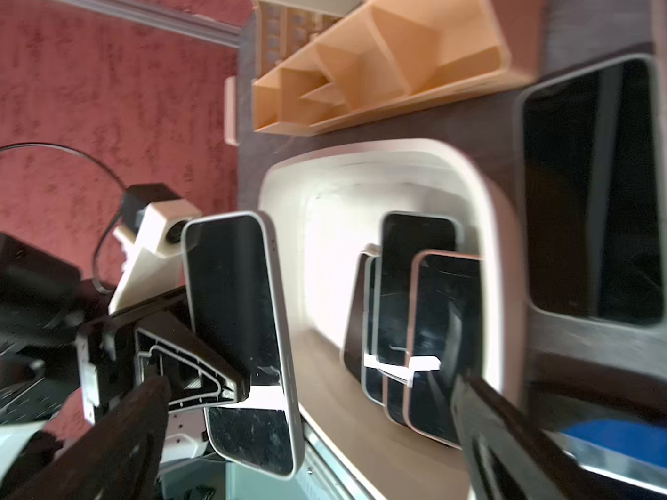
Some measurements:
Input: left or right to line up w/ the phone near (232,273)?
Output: left
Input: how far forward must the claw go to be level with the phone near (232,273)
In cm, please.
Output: around 9.9 centimeters
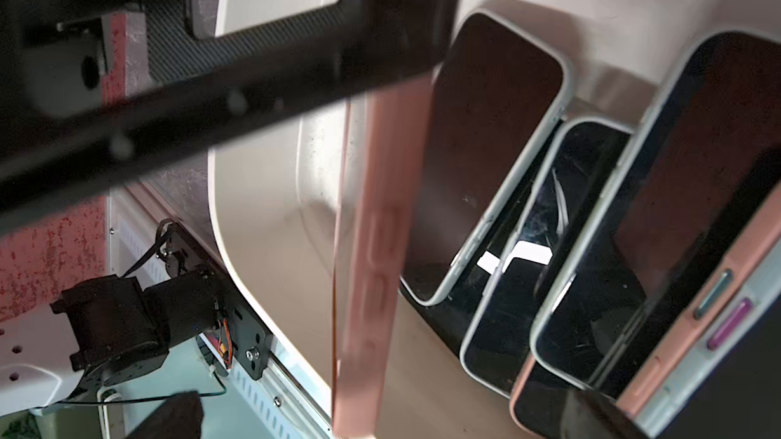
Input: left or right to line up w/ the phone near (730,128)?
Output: right
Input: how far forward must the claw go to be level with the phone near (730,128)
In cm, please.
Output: around 8.4 centimeters
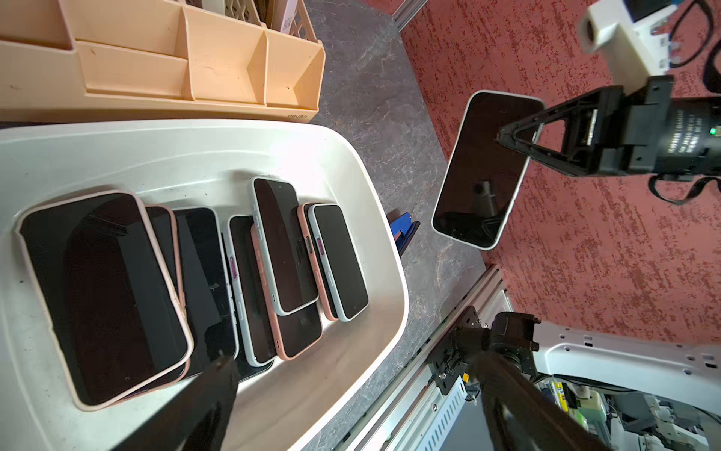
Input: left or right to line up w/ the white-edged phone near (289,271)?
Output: left
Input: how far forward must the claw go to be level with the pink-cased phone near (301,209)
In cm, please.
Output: around 24.0 centimeters
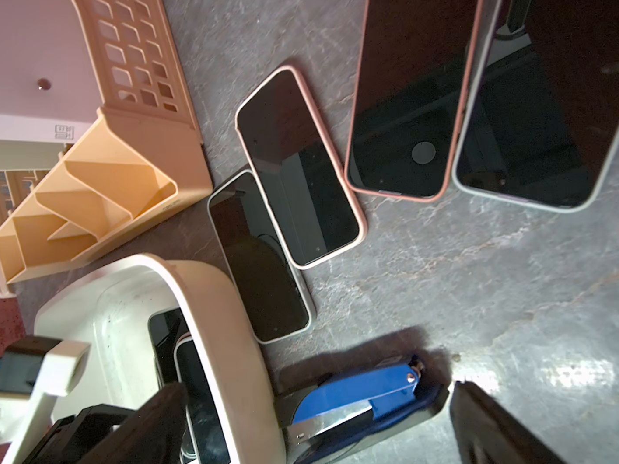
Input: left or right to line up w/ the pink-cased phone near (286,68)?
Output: left
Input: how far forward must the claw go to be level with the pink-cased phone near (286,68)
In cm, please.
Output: around 20.9 centimeters
